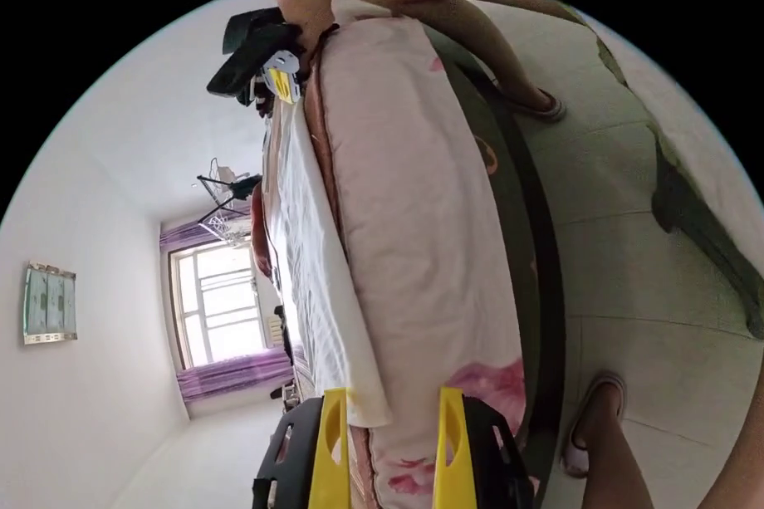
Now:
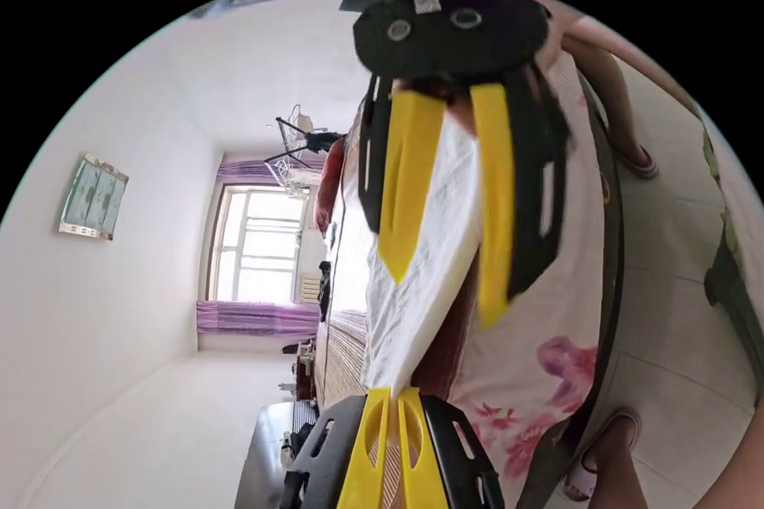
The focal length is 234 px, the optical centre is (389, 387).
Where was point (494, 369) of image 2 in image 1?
[400, 424]
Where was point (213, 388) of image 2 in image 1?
[213, 453]
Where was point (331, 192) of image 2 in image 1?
[262, 238]
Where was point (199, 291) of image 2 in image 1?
[175, 363]
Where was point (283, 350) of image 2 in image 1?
[271, 396]
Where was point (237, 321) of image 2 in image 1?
[218, 381]
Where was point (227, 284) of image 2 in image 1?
[199, 348]
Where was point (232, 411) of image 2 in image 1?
[237, 471]
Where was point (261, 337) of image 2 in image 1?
[246, 390]
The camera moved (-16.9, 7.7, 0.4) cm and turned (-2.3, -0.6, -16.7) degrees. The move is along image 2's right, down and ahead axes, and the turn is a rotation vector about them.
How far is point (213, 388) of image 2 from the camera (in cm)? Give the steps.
In image 1: (213, 453)
Lens distortion: too large to triangulate
Depth ≈ 312.5 cm
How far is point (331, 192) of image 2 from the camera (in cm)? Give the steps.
In image 1: (262, 238)
Lens distortion: too large to triangulate
Depth ≈ 171.3 cm
